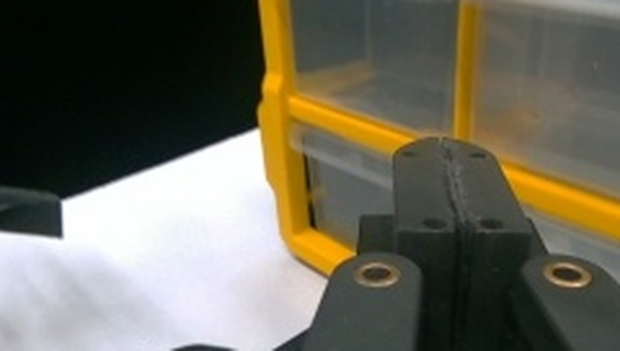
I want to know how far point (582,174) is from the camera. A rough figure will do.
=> Roughly 21 centimetres.
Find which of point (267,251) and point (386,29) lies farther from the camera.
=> It would be point (267,251).
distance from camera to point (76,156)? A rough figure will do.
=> Estimated at 112 centimetres.
